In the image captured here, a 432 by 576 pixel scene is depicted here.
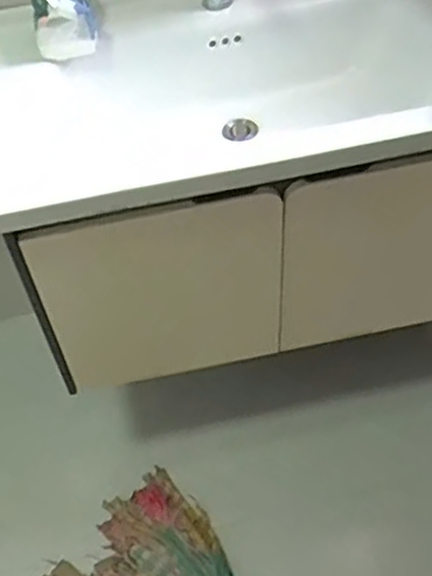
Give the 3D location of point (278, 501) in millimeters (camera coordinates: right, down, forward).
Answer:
(126, 435, 1413)

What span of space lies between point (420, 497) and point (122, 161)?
882mm

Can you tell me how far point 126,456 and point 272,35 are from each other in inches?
34.96

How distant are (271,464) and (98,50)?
0.873 m

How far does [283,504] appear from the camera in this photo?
4.631ft

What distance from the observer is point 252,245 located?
1080 mm

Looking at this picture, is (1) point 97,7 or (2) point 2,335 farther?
(2) point 2,335

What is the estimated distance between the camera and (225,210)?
100.9cm

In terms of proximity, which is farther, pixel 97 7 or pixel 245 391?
pixel 245 391

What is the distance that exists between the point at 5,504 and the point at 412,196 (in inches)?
39.77

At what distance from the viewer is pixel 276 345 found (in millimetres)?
1270

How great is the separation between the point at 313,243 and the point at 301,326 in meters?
0.216

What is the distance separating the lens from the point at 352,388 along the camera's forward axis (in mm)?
1466

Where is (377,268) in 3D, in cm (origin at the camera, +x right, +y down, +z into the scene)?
(27.3, -3.3, 118.9)

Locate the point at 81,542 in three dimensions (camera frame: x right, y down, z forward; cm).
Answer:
(-27.6, 51.9, 139.2)

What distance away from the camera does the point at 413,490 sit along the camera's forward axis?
4.611ft

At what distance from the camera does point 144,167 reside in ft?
3.719

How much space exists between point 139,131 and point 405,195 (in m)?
0.438

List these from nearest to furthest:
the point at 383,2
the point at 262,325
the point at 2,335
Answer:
the point at 383,2
the point at 262,325
the point at 2,335

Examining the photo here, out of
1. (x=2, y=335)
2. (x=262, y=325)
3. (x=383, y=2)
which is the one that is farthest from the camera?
(x=2, y=335)

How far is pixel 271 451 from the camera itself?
4.742ft

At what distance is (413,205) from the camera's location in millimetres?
1075
